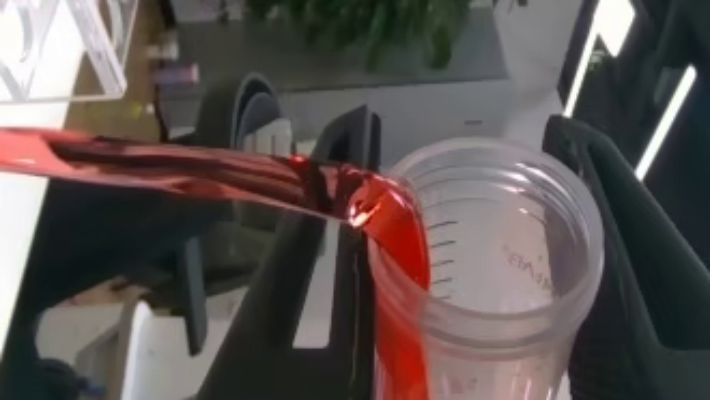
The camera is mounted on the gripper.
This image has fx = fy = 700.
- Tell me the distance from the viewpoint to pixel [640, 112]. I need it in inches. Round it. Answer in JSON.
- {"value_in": 187}
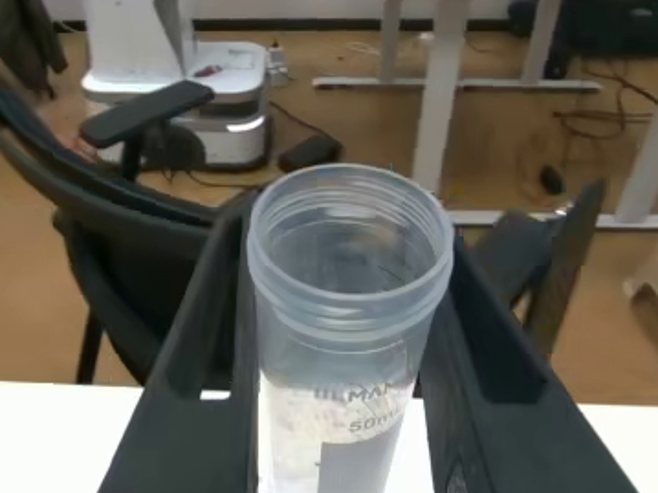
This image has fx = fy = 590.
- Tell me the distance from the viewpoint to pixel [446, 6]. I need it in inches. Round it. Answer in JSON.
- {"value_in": 53}
